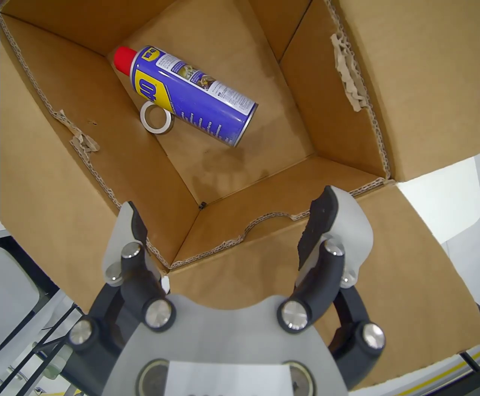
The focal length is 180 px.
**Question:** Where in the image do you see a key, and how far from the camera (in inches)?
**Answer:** I don't see the key anywhere in the frame.

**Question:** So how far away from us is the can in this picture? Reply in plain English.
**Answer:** I'd estimate 8.4 inches.

